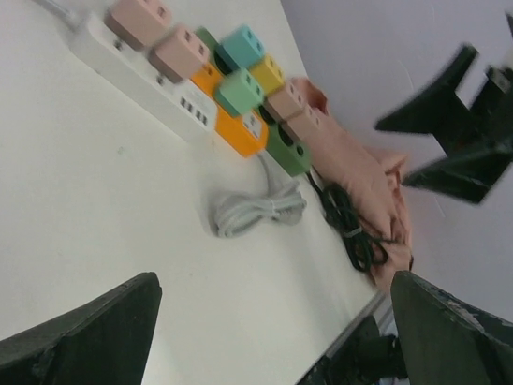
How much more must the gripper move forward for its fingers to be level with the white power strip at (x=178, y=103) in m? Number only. 0.283
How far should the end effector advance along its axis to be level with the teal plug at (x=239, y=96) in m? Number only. 0.326
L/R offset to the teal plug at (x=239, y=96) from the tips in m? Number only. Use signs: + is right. -0.042
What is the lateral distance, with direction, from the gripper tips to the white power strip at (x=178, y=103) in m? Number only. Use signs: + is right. -0.101
